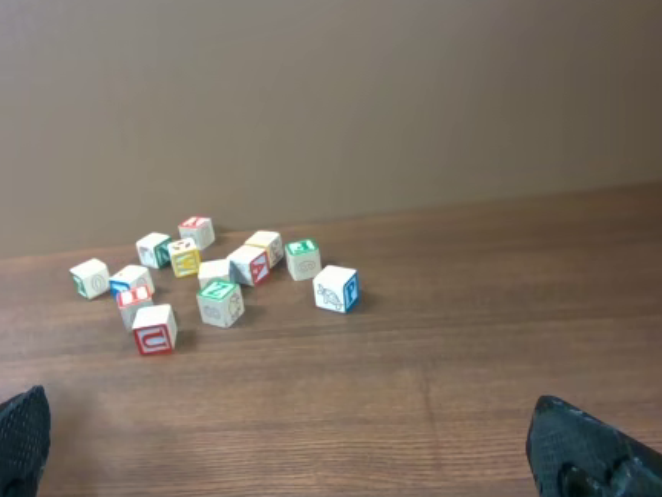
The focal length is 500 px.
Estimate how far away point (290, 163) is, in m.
0.615
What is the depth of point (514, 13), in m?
0.532
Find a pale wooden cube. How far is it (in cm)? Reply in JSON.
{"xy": [221, 296], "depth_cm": 44.7}
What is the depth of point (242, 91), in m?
0.578
